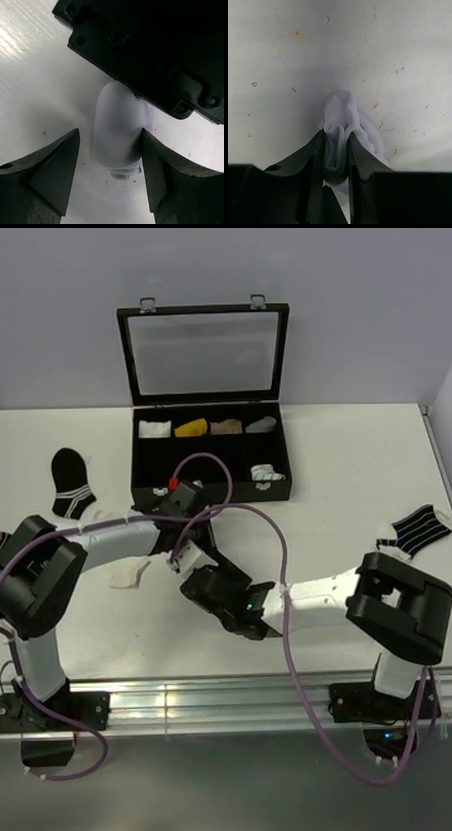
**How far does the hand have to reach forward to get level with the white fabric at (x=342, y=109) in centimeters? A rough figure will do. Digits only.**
2

